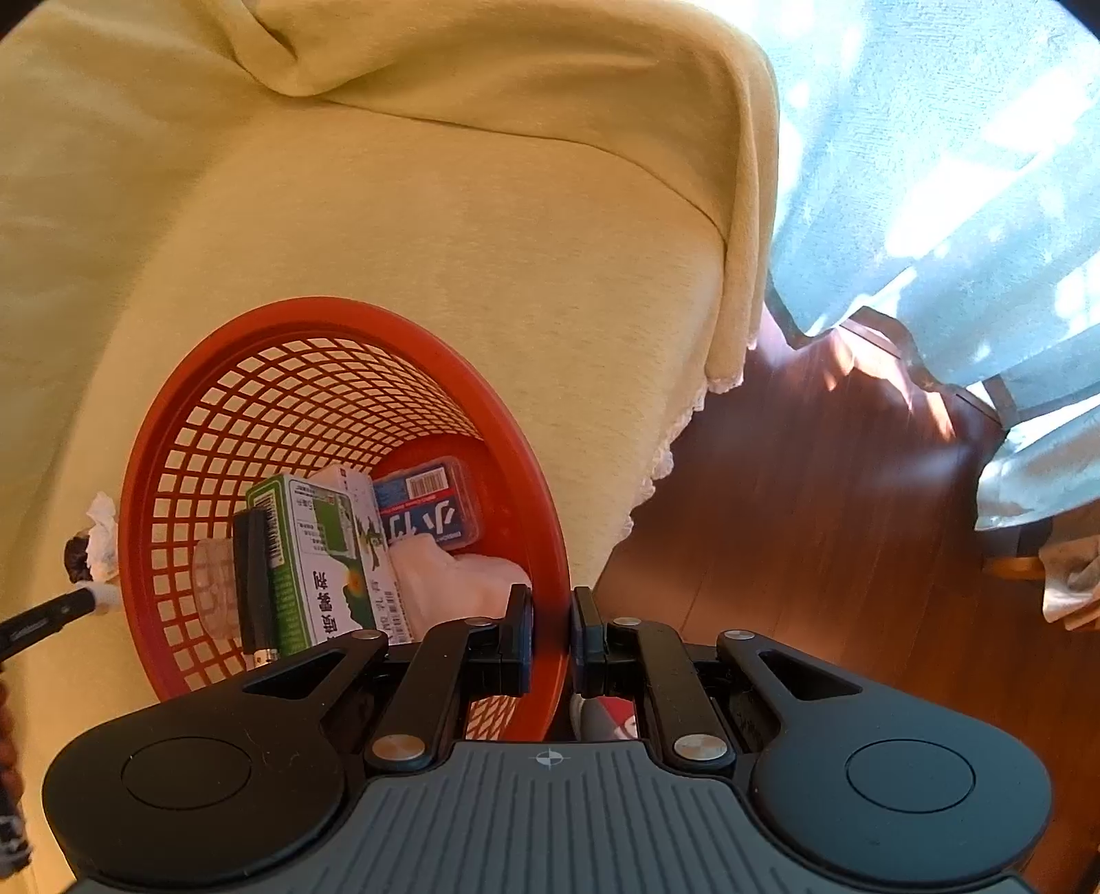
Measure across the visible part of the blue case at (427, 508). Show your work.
Physical size ≈ 4.8 cm
Endpoints: (417, 466), (436, 542)
Apparent size = sqrt((436 - 417)^2 + (542 - 466)^2) = 78 px
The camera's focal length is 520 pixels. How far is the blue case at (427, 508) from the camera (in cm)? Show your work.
Depth = focal length * physical size / apparent size = 520 * 4.8 / 78 = 32.0 cm
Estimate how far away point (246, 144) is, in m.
0.43
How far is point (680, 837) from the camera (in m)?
0.04
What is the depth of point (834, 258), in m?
0.53
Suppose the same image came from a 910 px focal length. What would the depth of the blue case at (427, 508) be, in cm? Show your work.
Depth = focal length * physical size / apparent size = 910 * 4.8 / 78 = 56.0 cm
